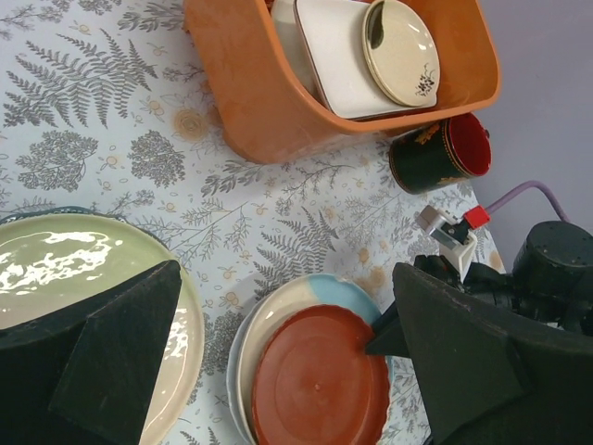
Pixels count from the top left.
Using depth, how far is pixel (365, 174) from pixel (196, 393) (centimetres)? Answer: ~37.6 cm
What's the camera's distance to pixel (318, 210) (centimetres)? Answer: ~49.2 cm
From pixel (48, 326), how far is pixel (247, 414) (centimetres)? Answer: ~30.1 cm
the depth at pixel (196, 393) (centimetres)? Answer: ~36.4 cm
For this image, is pixel (365, 174) less than 70 cm away from the camera? Write 1 for yes and 0 for no. Answer: 1
For my depth test, please say which of pixel (47, 102) and pixel (142, 19) is the farther object. Answer: Pixel (142, 19)
What depth does the camera see pixel (247, 414) at (centimetres)? Answer: ~33.9 cm
